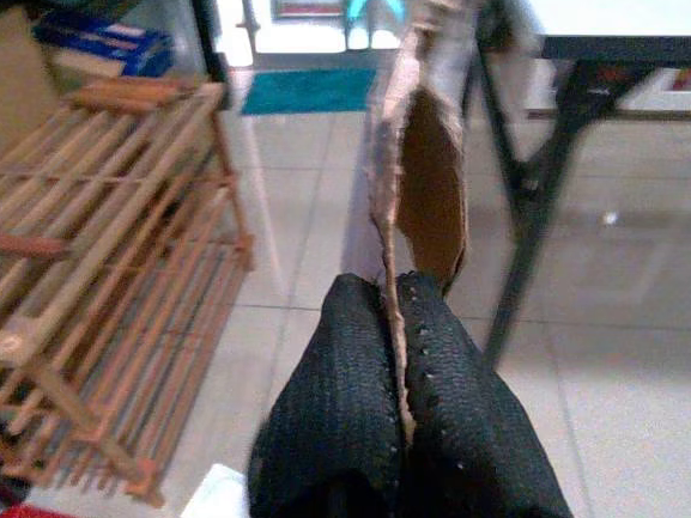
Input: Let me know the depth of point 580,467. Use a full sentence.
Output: From the viewpoint of this photo, point 580,467 is 82.0 centimetres away.
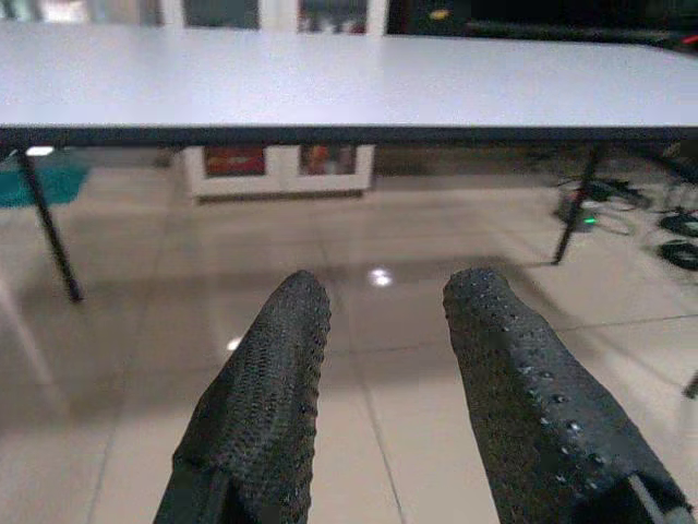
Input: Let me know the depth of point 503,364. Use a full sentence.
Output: From the viewpoint of this photo, point 503,364 is 7.0 centimetres away.
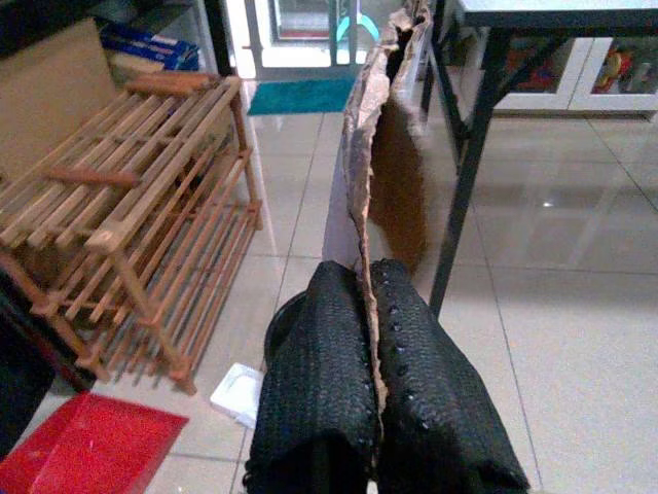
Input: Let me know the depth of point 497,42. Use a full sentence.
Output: From the viewpoint of this photo, point 497,42 is 50.3 centimetres away.
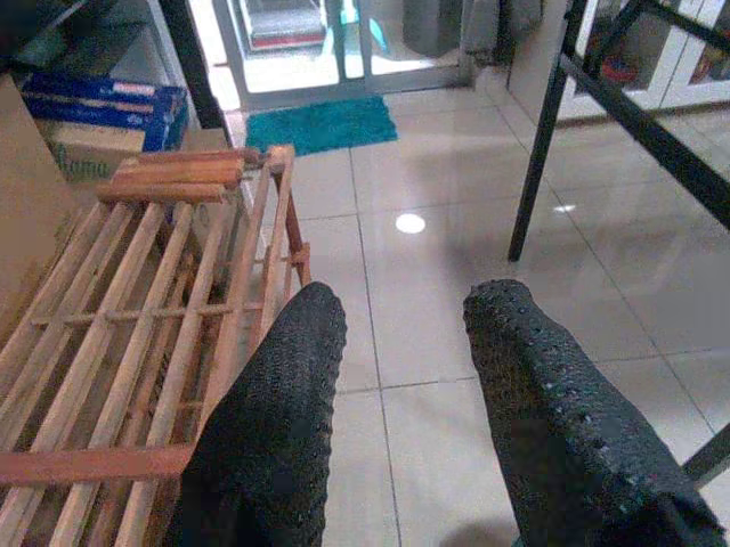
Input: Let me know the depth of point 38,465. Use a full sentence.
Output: From the viewpoint of this photo, point 38,465 is 33.1 centimetres away.
